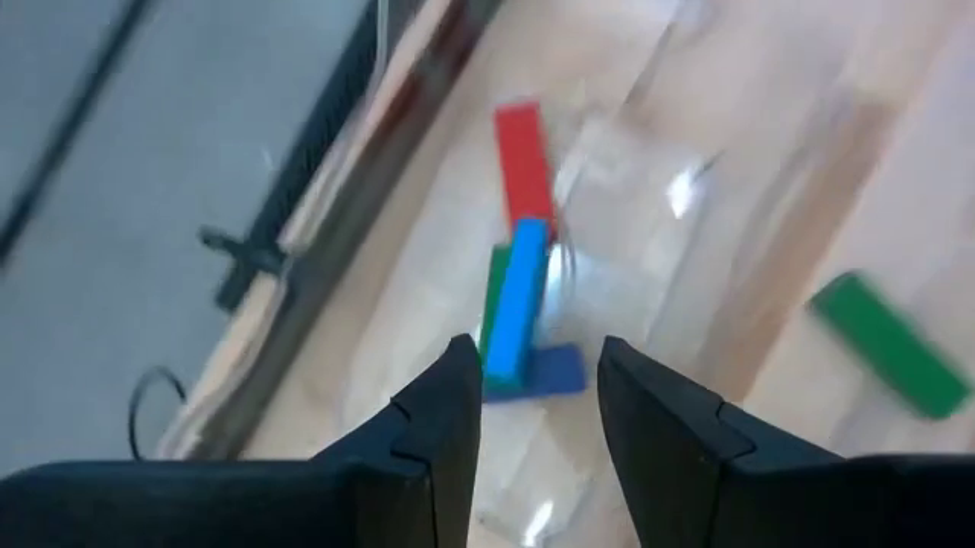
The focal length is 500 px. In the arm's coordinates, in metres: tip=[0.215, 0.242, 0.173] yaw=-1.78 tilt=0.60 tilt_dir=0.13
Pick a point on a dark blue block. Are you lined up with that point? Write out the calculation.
Dark blue block: pixel (552, 370)
Spot straight below the gripper: (578, 376)
Gap right in the image ≈ -0.013 m
Gap up in the image ≈ 0.003 m
Image right, in the arm's axes = (cos(yaw), sin(yaw)) = (cos(-1.78), sin(-1.78)) = (-0.208, -0.978)
Image up, in the arm's axes = (-sin(yaw), cos(yaw)) = (0.978, -0.208)
Move = gap right × image right + gap up × image up = -0.013 × (-0.208, -0.978) + 0.003 × (0.978, -0.208) = (0.006, 0.012) m
Target = tip + move = (0.215, 0.242) + (0.006, 0.012) = (0.221, 0.254) m
Length of the move = √(0.006² + 0.012²) = 0.013 m
Lined up (within 0.02 m)? 0.013 < 0.02, so yes
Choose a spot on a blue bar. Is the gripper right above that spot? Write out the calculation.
Blue bar: pixel (520, 297)
Spot straight below the gripper: (578, 376)
Gap right in the image ≈ -0.021 m
Gap up in the image ≈ 0.033 m
Image right, in the arm's axes = (cos(yaw), sin(yaw)) = (cos(-1.78), sin(-1.78)) = (-0.208, -0.978)
Image up, in the arm's axes = (-sin(yaw), cos(yaw)) = (0.978, -0.208)
Move = gap right × image right + gap up × image up = -0.021 × (-0.208, -0.978) + 0.033 × (0.978, -0.208) = (0.037, 0.014) m
Target = tip + move = (0.215, 0.242) + (0.037, 0.014) = (0.252, 0.256) m
Length of the move = √(0.037² + 0.014²) = 0.040 m
Lined up (within 0.02 m)? 0.040 ≥ 0.02, so no
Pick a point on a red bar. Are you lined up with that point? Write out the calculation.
Red bar: pixel (520, 160)
Spot straight below the gripper: (578, 376)
Gap right in the image ≈ -0.025 m
Gap up in the image ≈ 0.111 m
Image right, in the arm's axes = (cos(yaw), sin(yaw)) = (cos(-1.78), sin(-1.78)) = (-0.208, -0.978)
Image up, in the arm's axes = (-sin(yaw), cos(yaw)) = (0.978, -0.208)
Move = gap right × image right + gap up × image up = -0.025 × (-0.208, -0.978) + 0.111 × (0.978, -0.208) = (0.114, 0.001) m
Target = tip + move = (0.215, 0.242) + (0.114, 0.001) = (0.329, 0.243) m
Length of the move = √(0.114² + 0.001²) = 0.114 m
Lined up (within 0.02 m)? 0.114 ≥ 0.02, so no
